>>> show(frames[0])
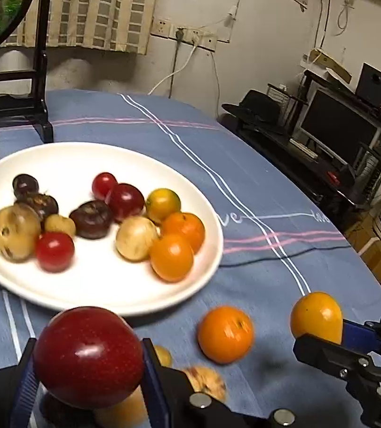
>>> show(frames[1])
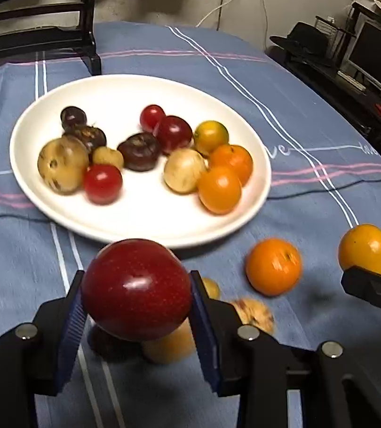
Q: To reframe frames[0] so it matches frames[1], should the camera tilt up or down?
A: down
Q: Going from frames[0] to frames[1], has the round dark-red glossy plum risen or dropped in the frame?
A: risen
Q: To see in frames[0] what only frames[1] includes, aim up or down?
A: down
